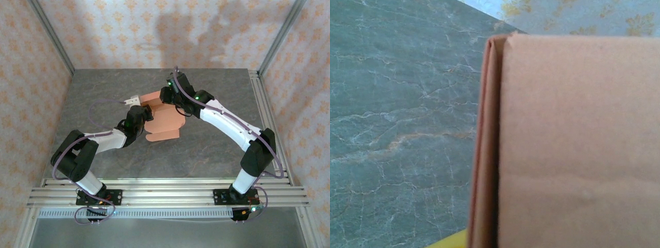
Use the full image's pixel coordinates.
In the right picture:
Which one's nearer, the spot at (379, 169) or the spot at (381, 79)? The spot at (379, 169).
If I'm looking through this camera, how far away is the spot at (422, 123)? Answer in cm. 25.2 cm.
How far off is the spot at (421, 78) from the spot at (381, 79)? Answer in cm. 4.1 cm.
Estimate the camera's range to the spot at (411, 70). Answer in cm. 28.4 cm.
